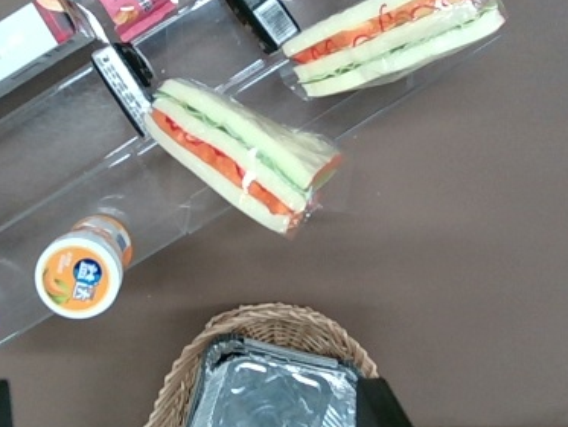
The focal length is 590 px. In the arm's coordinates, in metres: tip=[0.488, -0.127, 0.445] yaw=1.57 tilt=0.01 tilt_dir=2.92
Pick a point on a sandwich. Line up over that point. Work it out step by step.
Sandwich: pixel (265, 166)
Going straight down, the gripper lands at: (218, 181)
Error right in the picture: about 0.034 m
Error up in the picture: about 0.036 m
Picture right, in the arm's axes = (cos(yaw), sin(yaw)) = (cos(1.57), sin(1.57)) = (0.001, 1.000)
Picture up, in the arm's axes = (-sin(yaw), cos(yaw)) = (-1.000, 0.001)
Move = error right * picture right + error up * picture up = 0.034 * (0.001, 1.000) + 0.036 * (-1.000, 0.001) = (-0.036, 0.034) m
Goal = tip + move = (0.488, -0.127) + (-0.036, 0.034) = (0.452, -0.093) m
Length of the move = sqrt((-0.036)^2 + 0.034^2) = 0.050 m
Lined up already (within 0.02 m)? 0.050 >= 0.02, so no
